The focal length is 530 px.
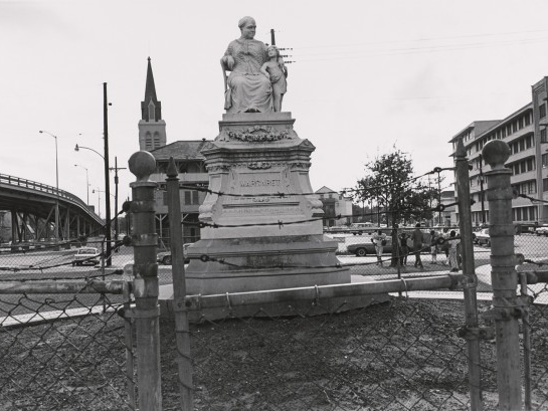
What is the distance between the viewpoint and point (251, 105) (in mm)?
10751

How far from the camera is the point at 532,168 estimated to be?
6887cm

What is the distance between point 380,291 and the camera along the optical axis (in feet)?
10.3

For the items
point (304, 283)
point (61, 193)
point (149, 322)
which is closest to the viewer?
point (149, 322)

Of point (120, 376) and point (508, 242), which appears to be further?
point (120, 376)

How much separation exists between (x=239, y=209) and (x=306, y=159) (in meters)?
1.65

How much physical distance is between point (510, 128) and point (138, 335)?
81.9 metres

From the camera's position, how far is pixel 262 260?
29.5 feet

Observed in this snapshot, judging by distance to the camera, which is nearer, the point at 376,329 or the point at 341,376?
the point at 341,376

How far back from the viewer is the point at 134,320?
10.2ft

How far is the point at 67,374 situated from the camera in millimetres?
5896

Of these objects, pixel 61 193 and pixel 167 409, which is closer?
pixel 167 409

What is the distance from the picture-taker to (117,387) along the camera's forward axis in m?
5.37

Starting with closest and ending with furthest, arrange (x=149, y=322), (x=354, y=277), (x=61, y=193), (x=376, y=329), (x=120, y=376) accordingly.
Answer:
1. (x=149, y=322)
2. (x=120, y=376)
3. (x=376, y=329)
4. (x=354, y=277)
5. (x=61, y=193)

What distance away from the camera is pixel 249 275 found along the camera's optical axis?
28.0 ft

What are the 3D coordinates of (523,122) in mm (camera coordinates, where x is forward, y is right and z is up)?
(71370, 33298, 11152)

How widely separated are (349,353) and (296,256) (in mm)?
3201

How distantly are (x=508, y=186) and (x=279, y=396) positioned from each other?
2.93 m

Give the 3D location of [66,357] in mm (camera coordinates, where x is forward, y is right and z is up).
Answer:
(6663, -2629, -1927)

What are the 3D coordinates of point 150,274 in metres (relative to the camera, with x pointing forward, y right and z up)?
(2.82, -0.66, -0.37)

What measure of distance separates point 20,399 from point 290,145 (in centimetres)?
656

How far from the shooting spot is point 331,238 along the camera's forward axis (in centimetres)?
1009

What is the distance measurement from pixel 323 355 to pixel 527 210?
2816 inches
